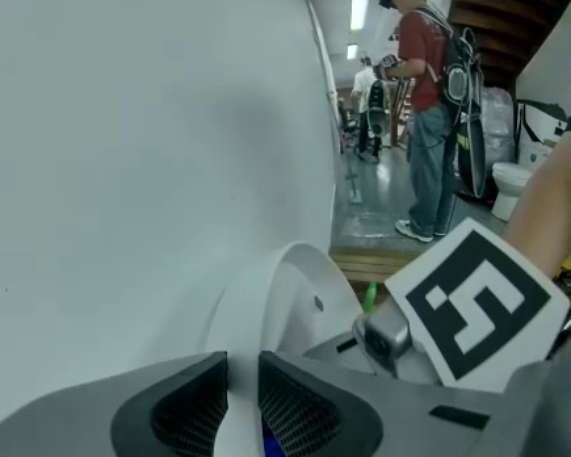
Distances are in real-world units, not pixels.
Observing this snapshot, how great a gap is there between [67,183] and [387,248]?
1.653m

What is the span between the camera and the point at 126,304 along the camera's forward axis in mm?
104

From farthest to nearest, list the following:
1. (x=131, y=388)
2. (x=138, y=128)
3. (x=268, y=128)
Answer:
(x=268, y=128) → (x=138, y=128) → (x=131, y=388)

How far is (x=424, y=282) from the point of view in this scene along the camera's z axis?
0.098 metres

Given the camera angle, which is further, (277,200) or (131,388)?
(277,200)

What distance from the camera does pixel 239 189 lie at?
25.9 cm

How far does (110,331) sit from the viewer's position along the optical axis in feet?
0.291

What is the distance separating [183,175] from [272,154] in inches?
9.62

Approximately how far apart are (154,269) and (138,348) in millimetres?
64

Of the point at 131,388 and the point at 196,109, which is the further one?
the point at 196,109

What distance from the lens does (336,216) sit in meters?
1.768

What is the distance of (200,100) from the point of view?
183mm

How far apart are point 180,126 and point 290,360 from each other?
8.01 inches

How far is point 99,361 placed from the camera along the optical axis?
0.247ft

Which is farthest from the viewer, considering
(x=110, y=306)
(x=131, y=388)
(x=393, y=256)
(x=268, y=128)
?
(x=393, y=256)

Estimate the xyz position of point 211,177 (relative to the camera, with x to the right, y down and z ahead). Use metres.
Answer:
(-0.078, -0.056, 0.203)

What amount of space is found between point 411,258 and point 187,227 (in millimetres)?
1538

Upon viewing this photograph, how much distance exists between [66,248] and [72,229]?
12 millimetres

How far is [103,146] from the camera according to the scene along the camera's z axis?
91mm

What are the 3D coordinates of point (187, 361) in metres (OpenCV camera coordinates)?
(-0.048, 0.068, 0.079)

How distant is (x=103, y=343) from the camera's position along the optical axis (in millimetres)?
82

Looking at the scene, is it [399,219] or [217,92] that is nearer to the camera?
[217,92]

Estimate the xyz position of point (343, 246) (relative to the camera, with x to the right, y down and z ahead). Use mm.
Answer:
(450, 132, 1546)
